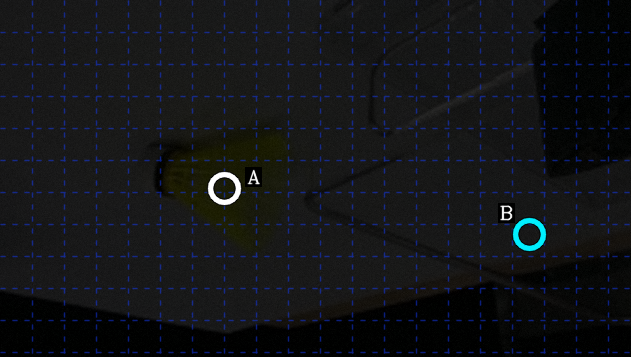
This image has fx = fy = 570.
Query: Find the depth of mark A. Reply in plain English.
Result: 295 mm.
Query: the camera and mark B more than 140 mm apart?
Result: yes
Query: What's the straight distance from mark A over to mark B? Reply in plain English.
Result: Roughly 165 mm in a straight line.
